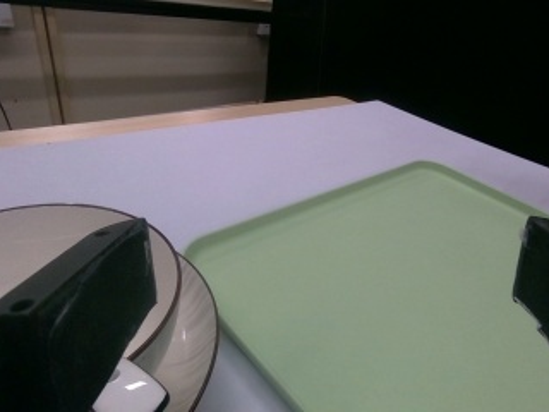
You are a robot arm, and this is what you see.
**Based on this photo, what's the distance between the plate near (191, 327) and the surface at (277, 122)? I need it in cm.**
41.6 centimetres

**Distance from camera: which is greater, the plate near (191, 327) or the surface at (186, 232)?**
the surface at (186, 232)

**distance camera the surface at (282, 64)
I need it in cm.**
153.6 centimetres

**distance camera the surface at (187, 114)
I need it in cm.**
60.6 centimetres

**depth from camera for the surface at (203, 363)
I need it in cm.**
18.0 centimetres

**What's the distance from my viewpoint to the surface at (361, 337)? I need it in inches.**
9.4 inches

